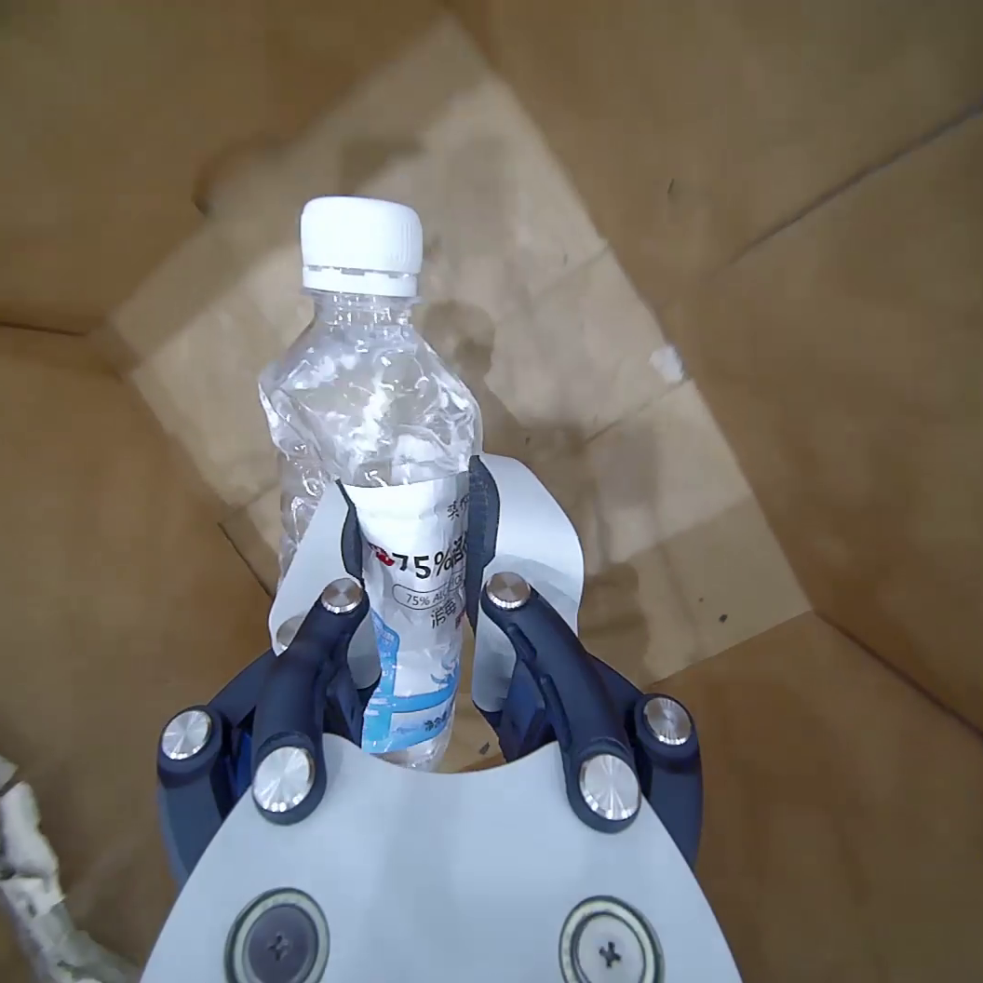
From the viewpoint of this photo, the bottle is 106mm away.
The physical width of the white cap comes out to 27mm.
